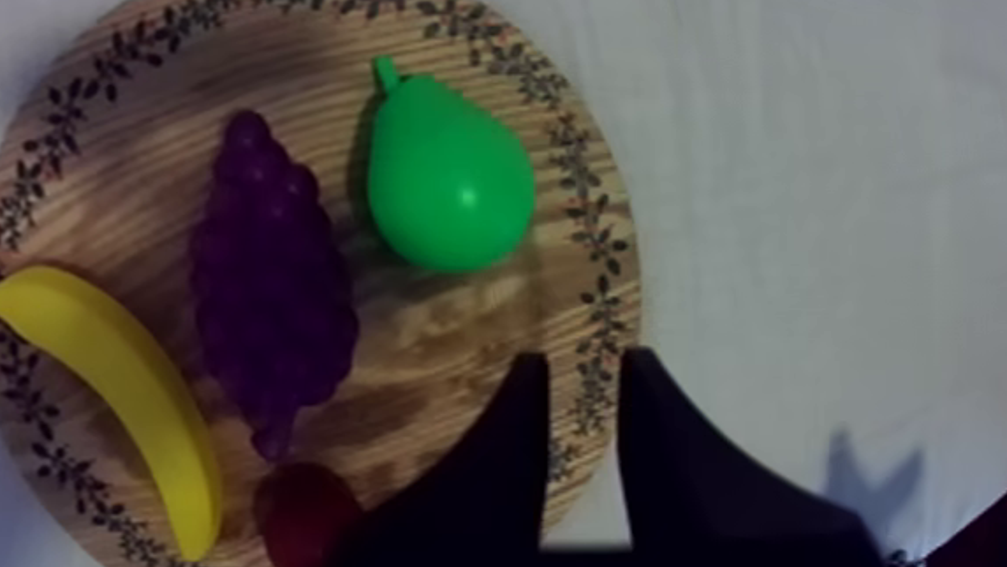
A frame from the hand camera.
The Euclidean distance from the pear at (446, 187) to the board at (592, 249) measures 10.5 centimetres.
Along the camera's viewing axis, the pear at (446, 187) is 26.7 centimetres out.
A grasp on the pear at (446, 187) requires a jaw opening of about 6.9 centimetres.
